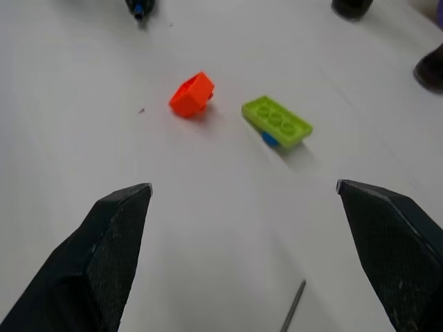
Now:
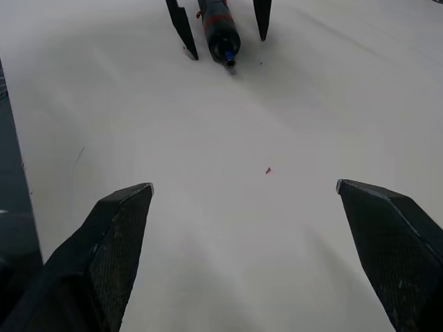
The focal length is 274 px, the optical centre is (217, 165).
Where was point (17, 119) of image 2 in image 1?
out of view
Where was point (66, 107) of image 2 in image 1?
out of view
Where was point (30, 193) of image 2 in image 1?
out of view
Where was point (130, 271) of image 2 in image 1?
on the gripper
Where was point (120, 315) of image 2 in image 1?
on the gripper
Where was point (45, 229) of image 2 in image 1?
out of view
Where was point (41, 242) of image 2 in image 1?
out of view
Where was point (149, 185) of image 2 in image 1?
on the gripper
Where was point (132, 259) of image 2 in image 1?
on the gripper
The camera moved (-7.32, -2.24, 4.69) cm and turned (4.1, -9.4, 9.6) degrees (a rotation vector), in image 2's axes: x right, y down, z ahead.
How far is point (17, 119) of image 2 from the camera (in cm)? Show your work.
Same point in image 1: out of view, so can't triangulate
Depth: about 25.8 cm
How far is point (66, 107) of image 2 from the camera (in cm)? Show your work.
Same point in image 1: out of view, so can't triangulate
Depth: about 26.3 cm
